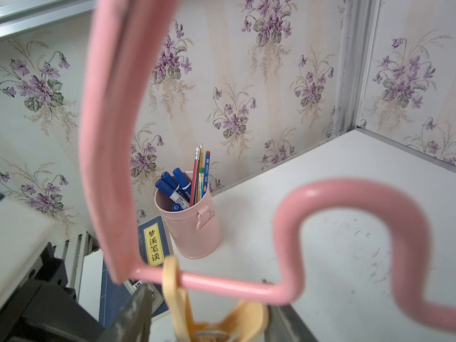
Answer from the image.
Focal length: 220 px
**Question:** Which way must the camera pan, right or left, for the blue book to arrive at the middle of the frame?
**Answer:** left

**Question:** Would a person facing the camera need to reach to their left to get the blue book?
**Answer:** no

